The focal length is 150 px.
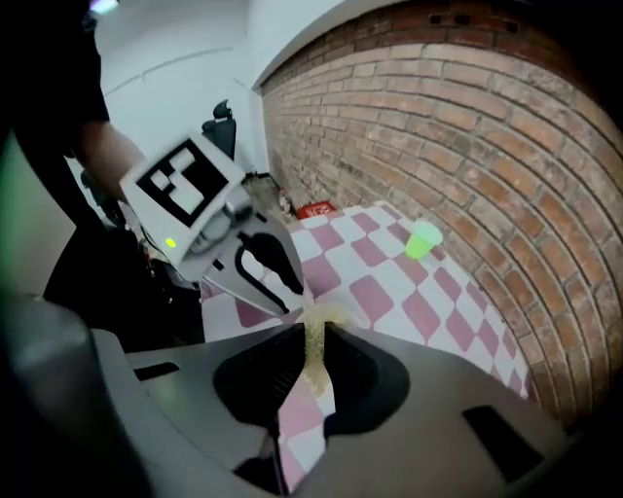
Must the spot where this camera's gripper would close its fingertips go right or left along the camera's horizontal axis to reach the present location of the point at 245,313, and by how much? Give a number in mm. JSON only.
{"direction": "left", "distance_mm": 117}

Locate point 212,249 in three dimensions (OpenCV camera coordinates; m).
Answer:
(-0.091, -0.002, 0.118)

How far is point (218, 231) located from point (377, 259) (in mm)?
321

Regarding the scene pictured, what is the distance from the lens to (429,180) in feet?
1.086

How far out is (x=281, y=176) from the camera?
65.69 inches

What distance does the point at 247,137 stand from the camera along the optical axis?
1789 millimetres

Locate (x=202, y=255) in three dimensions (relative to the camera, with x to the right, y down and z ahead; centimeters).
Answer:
(-9.7, 0.3, 11.1)

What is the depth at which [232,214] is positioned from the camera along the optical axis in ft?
0.372

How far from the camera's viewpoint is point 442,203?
32.1cm

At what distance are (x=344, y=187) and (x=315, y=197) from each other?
0.362m

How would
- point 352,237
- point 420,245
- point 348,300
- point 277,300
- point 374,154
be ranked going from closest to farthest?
point 277,300
point 348,300
point 420,245
point 352,237
point 374,154

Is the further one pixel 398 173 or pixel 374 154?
pixel 374 154

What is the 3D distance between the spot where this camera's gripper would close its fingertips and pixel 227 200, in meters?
0.115

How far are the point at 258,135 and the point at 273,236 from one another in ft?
8.313

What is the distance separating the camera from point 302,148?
0.964 meters

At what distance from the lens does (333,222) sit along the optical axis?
1.361 ft

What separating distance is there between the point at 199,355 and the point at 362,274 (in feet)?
0.986

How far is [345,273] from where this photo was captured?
30.5cm

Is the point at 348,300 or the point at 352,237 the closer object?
the point at 348,300

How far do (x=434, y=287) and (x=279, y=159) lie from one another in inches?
72.65

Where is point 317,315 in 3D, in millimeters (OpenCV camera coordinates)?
(4, 53, 115)

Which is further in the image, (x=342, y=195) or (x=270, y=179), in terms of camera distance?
(x=270, y=179)

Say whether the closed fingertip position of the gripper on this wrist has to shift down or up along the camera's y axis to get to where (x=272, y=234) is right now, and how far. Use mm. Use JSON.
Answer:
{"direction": "up", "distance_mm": 72}

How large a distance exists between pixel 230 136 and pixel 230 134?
1.9 cm

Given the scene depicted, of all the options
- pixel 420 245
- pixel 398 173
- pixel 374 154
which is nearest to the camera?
pixel 420 245

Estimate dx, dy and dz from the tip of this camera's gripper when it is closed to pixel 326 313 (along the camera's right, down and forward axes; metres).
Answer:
(0.018, -0.002, 0.009)

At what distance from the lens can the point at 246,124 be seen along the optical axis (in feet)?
5.383
